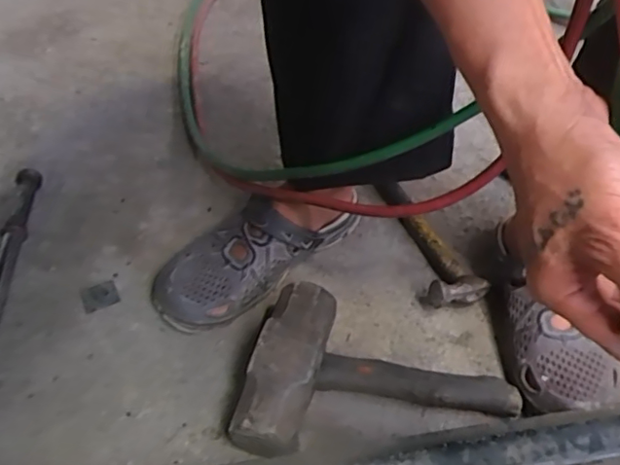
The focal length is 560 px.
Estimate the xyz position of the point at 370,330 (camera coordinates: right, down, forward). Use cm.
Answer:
(6.5, 10.4, 59.7)

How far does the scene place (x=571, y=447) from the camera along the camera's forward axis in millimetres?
424

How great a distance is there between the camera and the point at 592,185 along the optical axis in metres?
0.230

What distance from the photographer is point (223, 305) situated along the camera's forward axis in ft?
1.933

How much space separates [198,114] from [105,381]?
0.422 metres

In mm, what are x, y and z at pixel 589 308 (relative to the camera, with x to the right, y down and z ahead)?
(131, 36, 254)

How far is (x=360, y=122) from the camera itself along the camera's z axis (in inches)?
21.20

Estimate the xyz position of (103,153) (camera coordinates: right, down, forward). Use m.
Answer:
(-0.283, -0.109, 0.804)

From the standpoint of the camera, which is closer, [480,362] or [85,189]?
[480,362]

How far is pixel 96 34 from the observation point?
1.010 m

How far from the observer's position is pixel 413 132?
1.805ft

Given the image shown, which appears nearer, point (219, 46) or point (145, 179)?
point (145, 179)

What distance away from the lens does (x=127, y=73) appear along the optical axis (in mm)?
939

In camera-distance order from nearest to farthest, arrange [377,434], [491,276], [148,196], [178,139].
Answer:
1. [377,434]
2. [491,276]
3. [148,196]
4. [178,139]

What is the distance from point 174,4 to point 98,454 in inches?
33.28

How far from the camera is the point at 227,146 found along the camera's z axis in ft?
2.621

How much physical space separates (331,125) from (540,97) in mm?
307

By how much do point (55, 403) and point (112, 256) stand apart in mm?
182

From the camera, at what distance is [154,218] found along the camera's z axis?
71.5cm

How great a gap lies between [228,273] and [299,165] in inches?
5.37

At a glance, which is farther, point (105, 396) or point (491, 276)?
point (491, 276)

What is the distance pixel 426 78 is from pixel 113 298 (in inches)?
15.64

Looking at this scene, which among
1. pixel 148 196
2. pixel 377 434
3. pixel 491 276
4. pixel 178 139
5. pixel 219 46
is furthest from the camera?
pixel 219 46
